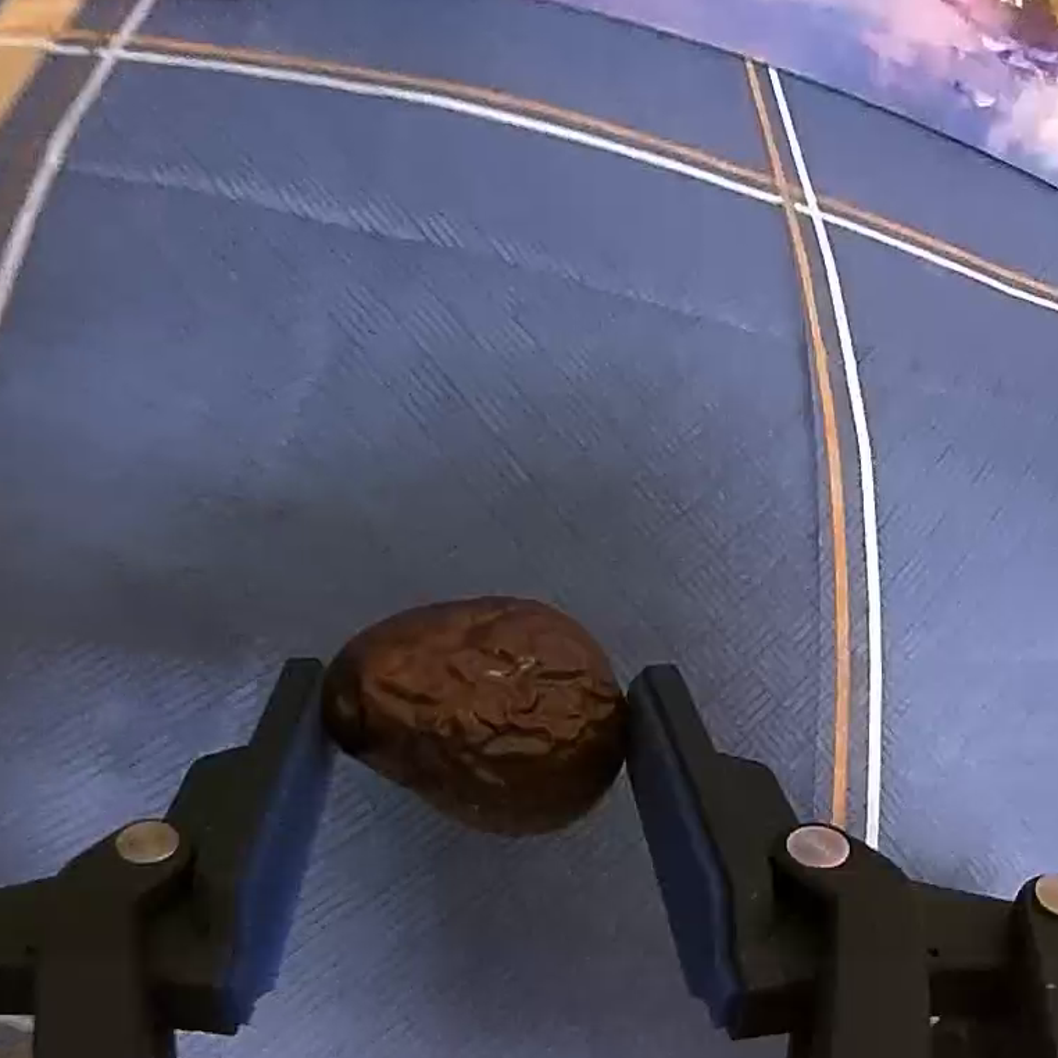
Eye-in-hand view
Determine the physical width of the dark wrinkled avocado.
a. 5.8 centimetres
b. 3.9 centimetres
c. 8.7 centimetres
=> b. 3.9 centimetres
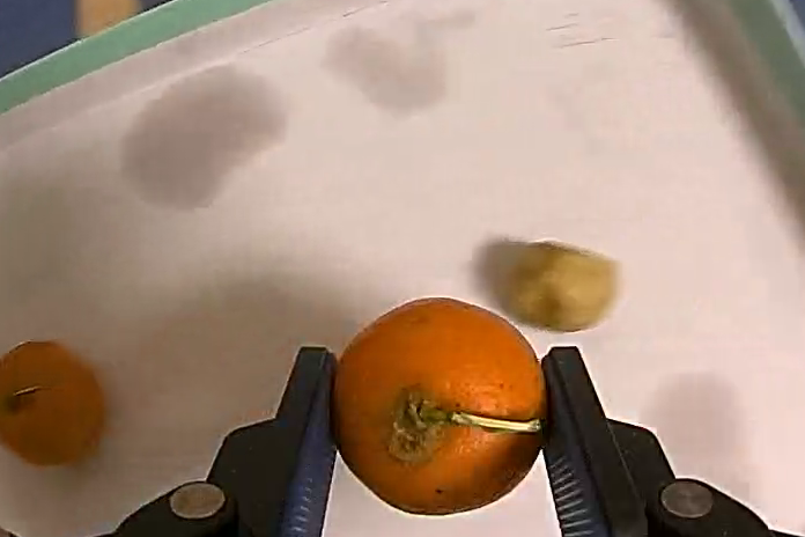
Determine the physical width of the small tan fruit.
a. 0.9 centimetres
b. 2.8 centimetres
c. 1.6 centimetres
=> b. 2.8 centimetres
